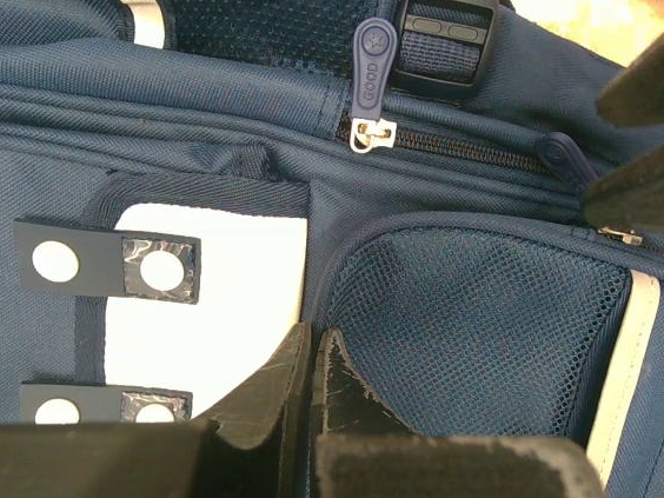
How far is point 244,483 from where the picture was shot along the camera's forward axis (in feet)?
0.146

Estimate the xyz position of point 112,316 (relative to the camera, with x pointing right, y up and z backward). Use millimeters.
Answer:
(-77, -23, -161)

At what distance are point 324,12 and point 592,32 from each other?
142 millimetres

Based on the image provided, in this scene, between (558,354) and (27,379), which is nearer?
(558,354)

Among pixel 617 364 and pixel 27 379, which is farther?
pixel 27 379

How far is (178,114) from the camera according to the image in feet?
0.492

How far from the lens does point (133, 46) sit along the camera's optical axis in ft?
0.483

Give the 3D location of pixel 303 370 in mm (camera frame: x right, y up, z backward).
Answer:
(-6, -27, -102)

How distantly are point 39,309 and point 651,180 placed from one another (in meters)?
0.190

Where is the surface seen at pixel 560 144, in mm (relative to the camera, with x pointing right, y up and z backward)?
(74, 34, -147)

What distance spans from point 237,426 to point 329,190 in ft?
0.326

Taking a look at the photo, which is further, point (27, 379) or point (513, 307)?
point (27, 379)

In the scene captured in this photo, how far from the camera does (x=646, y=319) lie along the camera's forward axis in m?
0.141

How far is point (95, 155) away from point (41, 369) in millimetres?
81

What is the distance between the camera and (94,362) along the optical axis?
16.4 cm

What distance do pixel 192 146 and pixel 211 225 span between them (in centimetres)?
2.6

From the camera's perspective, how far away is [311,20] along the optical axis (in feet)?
0.477

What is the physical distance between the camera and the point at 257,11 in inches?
5.69

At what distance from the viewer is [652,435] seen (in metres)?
0.147

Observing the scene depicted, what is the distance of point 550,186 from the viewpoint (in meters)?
0.155
